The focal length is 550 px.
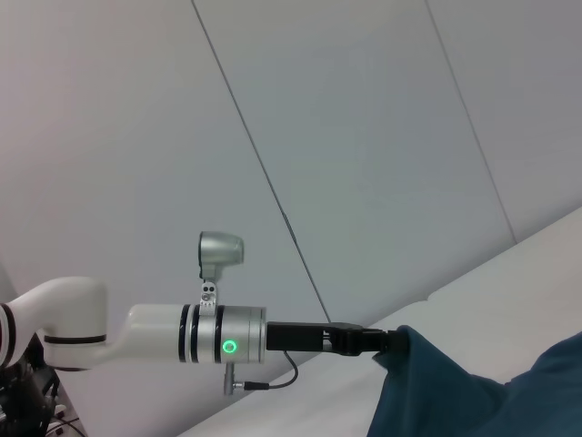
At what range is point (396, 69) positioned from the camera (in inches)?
36.34

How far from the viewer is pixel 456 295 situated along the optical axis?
2.817ft

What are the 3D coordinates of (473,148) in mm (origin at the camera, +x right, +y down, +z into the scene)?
(311, -128, 973)

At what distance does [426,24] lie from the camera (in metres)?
0.933

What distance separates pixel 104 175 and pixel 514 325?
0.590m

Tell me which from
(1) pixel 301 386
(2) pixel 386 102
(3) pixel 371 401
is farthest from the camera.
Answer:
(2) pixel 386 102

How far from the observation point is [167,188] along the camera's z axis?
32.22 inches

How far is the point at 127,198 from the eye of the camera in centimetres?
80.2

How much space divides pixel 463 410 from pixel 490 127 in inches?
23.67

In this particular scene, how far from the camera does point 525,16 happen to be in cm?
98.0

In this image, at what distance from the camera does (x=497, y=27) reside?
0.969m

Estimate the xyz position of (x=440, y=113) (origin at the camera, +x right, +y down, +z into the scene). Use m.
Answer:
(0.248, -0.186, 0.952)

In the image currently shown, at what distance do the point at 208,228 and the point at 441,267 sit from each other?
41.3 centimetres

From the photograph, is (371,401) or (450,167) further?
(450,167)

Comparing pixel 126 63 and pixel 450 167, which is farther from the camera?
pixel 450 167

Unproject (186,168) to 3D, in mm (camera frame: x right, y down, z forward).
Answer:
(-165, -80, 832)

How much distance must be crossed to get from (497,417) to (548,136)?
66.7cm

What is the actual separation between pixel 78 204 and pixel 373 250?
46.5cm

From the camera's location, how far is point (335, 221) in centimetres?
90.3

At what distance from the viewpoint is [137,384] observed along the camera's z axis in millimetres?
815

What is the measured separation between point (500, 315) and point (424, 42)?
47.6cm

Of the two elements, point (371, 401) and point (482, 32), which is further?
point (482, 32)

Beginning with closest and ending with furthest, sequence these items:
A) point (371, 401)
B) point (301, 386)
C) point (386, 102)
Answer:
point (371, 401)
point (301, 386)
point (386, 102)
